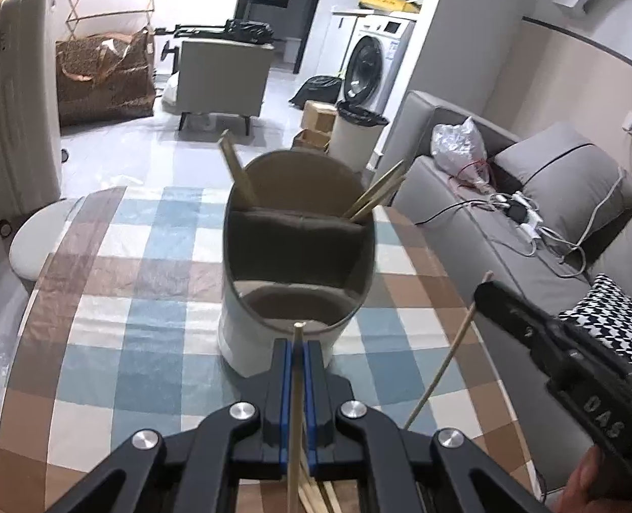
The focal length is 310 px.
Of the sofa located at (x=498, y=233) and the checked tablecloth located at (x=133, y=314), which sits deeper in the scene?
the sofa
what is distance of the divided utensil holder located at (x=295, y=273) to the camera
24.9 centimeters
distance from camera to the surface at (x=269, y=168)?
22.6 centimeters
Depth of the surface at (x=266, y=466) from the viewer?
6.2 centimeters
